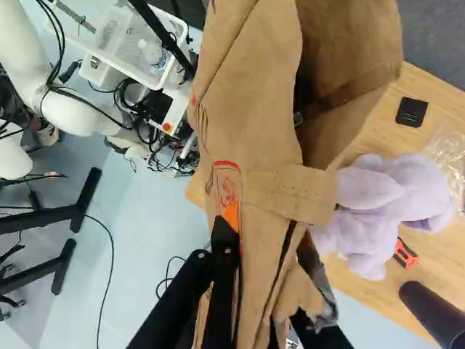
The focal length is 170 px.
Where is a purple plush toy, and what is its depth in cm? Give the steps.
Pixel: (383, 194)
Edges: (328, 252), (432, 163)
Size in pixels = √((432 - 328)² + (252 - 163)²) = 137 px
True size ≈ 26.0 cm
Distance from the camera = focal length · true size / size in pixels = 170 · 26.0 / 137 = 32.3 cm
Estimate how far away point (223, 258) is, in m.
0.121
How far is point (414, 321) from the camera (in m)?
0.448
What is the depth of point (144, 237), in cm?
132.5
